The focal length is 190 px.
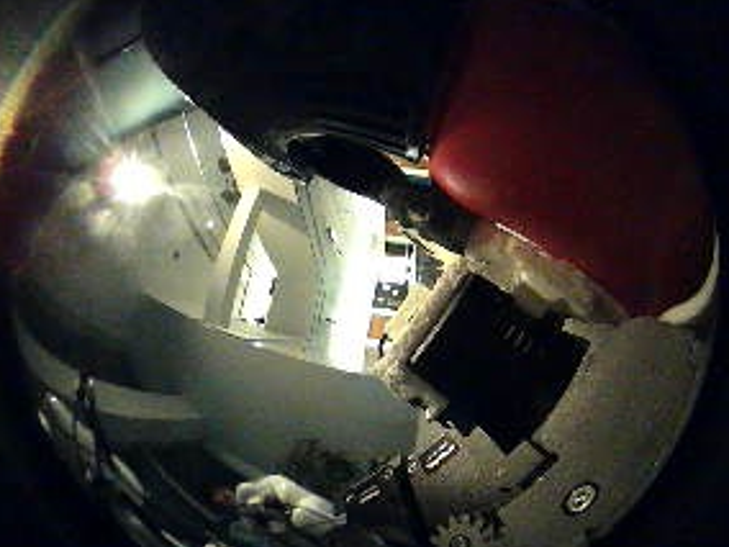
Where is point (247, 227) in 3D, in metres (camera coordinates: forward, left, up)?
(2.714, 1.832, 0.725)

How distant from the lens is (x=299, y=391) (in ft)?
6.455

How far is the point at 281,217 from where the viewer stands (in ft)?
10.530

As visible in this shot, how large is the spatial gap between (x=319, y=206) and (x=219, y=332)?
2620 mm

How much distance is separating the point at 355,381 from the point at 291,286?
265.1cm

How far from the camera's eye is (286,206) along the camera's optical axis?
3.126 metres

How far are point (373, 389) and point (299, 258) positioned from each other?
9.212 ft

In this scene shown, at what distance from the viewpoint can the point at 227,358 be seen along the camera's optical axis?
2097 millimetres

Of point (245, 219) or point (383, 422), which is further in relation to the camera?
point (245, 219)

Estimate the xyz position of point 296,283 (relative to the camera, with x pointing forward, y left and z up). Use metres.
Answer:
(3.992, 1.448, -0.220)

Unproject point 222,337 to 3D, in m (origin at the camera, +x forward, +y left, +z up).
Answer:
(2.193, 1.942, -0.876)

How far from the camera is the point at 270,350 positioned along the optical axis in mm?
2148

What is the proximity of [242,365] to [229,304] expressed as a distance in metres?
0.961

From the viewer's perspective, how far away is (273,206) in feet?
10.145

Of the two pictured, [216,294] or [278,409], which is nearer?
[278,409]

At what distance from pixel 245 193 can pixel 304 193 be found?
110.0cm

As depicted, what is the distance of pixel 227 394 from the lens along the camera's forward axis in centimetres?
193.1

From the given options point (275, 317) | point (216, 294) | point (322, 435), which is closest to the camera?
point (322, 435)

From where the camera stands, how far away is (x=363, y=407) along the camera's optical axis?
1892mm

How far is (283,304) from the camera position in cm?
390.0

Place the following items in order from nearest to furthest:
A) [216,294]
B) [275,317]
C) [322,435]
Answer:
[322,435] → [216,294] → [275,317]

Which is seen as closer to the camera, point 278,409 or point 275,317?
point 278,409

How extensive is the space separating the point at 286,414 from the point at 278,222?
3.017 m
